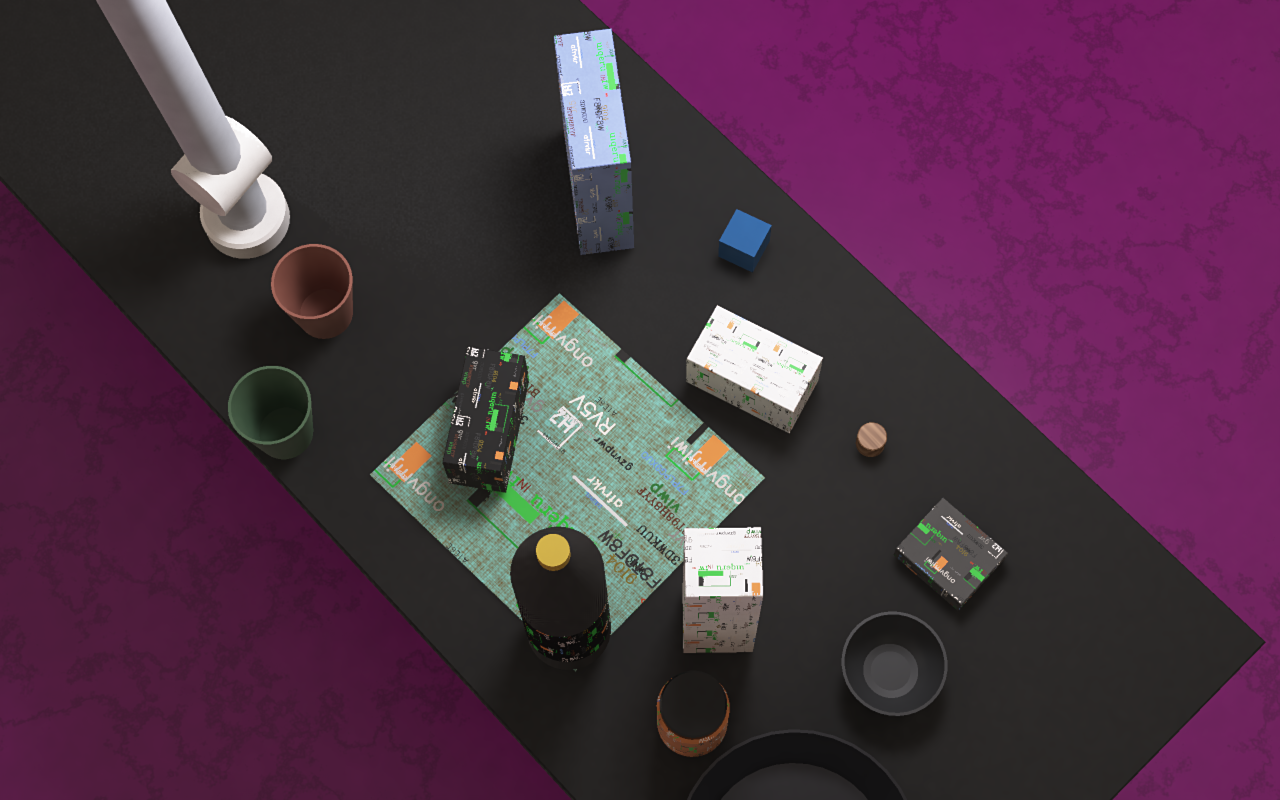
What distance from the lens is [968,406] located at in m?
2.171

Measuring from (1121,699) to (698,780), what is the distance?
44.6 cm

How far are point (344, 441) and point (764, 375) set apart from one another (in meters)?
0.457

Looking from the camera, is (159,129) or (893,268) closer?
(159,129)

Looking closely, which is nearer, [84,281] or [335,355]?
[335,355]

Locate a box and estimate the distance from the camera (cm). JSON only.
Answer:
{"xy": [486, 419], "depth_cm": 209.1}

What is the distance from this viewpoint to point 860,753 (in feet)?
6.582

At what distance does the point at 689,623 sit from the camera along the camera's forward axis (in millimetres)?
1959

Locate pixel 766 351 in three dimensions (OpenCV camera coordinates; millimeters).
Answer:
(133, -51, 2119)

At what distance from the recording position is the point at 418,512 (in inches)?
84.17

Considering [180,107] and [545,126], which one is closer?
[180,107]

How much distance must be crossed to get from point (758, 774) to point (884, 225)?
3.710 ft

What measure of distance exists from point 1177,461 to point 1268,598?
0.224 m

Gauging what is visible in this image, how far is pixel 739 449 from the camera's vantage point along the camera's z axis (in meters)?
2.159

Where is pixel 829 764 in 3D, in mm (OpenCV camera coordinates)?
(191, 368, 2035)

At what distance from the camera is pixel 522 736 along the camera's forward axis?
2.060 metres

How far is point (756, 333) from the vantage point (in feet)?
6.974

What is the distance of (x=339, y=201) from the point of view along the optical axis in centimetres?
226.1
